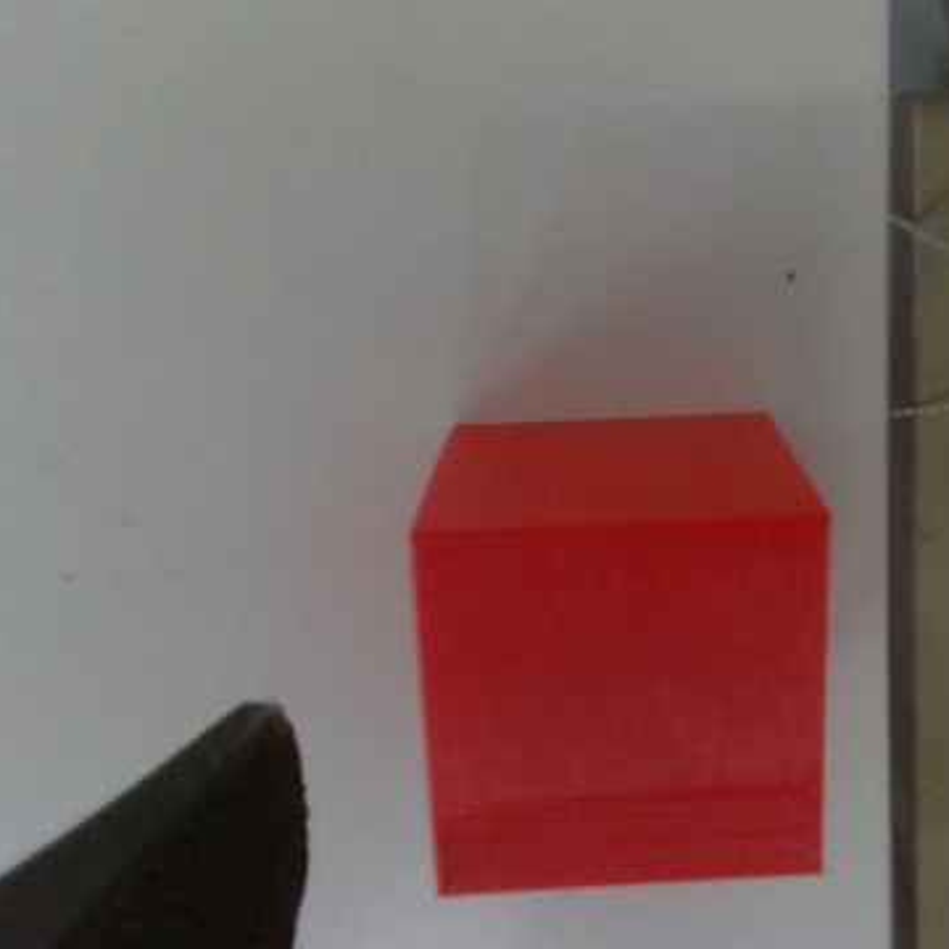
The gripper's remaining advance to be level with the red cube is 1.1 in.
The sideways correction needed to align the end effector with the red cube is 0.2 in left.
